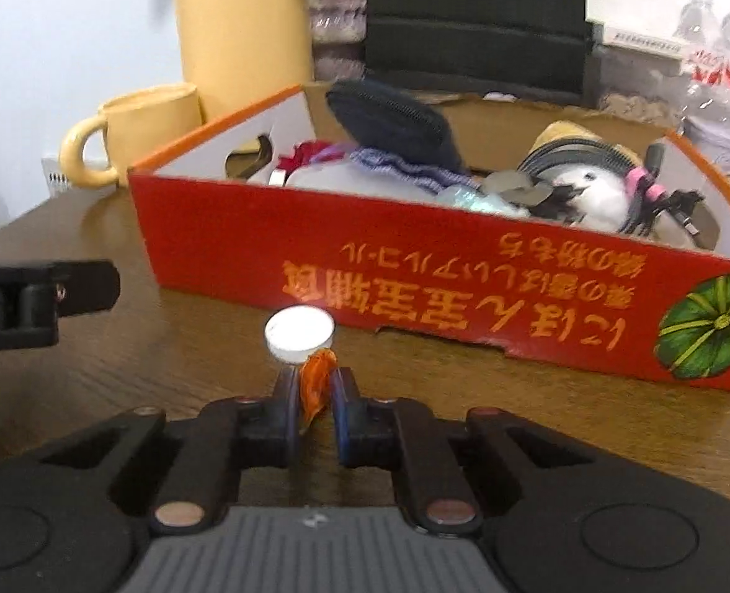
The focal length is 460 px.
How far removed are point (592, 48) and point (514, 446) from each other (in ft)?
1.568

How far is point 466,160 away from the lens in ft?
1.227

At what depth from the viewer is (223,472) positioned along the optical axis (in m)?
0.065

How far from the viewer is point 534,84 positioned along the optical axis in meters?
0.438

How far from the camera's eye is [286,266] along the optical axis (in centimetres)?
20.5

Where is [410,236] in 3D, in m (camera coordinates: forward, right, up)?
(0.176, 0.017, 0.023)

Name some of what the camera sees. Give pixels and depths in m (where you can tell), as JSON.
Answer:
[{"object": "red box", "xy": [443, 280], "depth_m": 0.185}, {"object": "black pouch", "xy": [391, 124], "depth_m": 0.223}, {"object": "white cap", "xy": [299, 337]}]

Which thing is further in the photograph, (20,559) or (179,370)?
(179,370)

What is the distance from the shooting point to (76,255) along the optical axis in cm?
27.6

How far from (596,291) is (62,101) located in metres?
1.149

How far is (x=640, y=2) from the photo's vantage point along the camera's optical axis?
1.370 feet

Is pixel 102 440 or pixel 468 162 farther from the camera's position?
pixel 468 162

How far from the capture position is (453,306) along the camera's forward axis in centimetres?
19.2

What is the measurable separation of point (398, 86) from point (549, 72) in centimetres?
17.7

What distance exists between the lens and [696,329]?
160 millimetres

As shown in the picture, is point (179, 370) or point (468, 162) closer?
point (179, 370)

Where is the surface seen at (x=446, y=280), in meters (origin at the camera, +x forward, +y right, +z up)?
(0.184, 0.033, 0.006)
